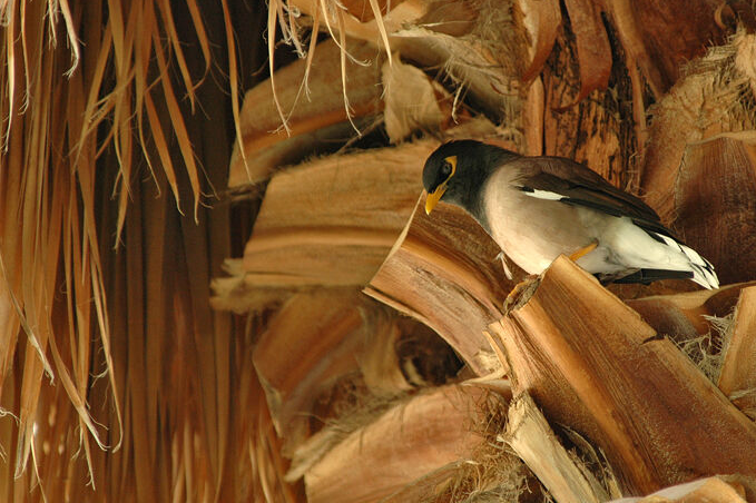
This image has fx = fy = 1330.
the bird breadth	8.5 cm
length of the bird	22.6 cm
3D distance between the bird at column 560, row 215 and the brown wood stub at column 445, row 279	10.0 cm
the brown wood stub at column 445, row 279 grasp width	8.5 cm
